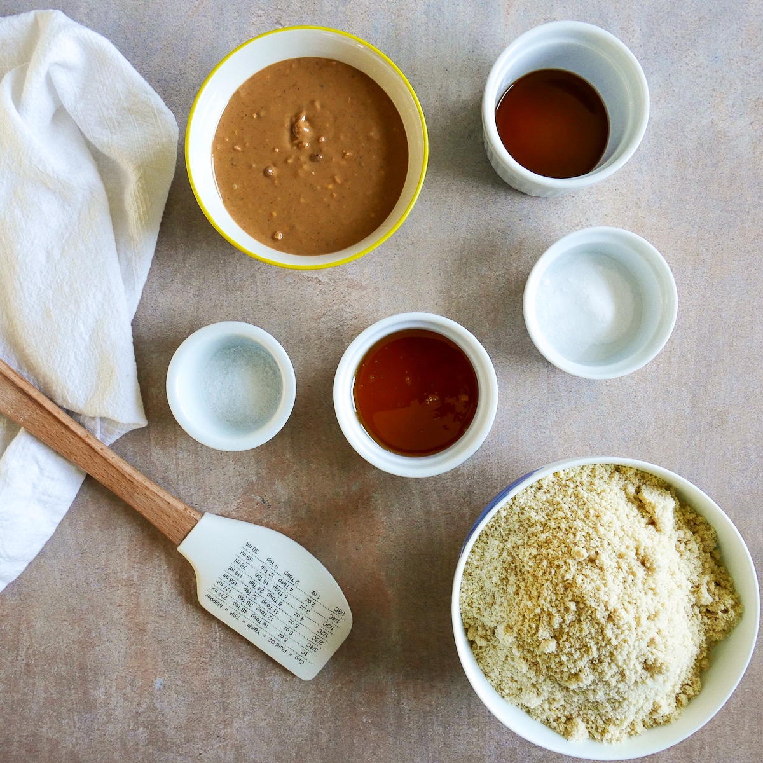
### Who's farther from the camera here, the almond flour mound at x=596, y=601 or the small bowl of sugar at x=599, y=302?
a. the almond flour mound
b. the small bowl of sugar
b. the small bowl of sugar

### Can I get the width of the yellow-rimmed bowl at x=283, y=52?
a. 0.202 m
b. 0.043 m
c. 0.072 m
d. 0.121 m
d. 0.121 m

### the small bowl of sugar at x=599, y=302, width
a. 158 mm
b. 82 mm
b. 82 mm

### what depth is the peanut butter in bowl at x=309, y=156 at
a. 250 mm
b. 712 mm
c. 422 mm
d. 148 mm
c. 422 mm

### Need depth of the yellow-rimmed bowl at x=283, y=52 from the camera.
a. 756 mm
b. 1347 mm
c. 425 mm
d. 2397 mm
c. 425 mm

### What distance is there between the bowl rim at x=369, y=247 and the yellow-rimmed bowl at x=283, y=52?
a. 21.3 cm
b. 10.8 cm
b. 10.8 cm

